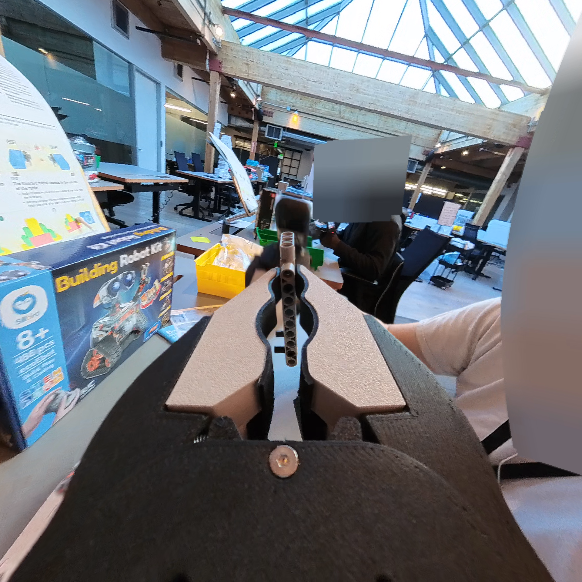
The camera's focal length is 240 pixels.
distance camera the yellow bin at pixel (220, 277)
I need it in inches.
27.8 in

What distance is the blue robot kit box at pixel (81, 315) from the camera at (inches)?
12.7 in

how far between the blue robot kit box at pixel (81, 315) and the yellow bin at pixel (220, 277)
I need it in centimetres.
39.7 cm

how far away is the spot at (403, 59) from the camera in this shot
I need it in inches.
195.0 in

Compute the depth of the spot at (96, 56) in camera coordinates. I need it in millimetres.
4160 mm

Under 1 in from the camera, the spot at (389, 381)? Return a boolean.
False

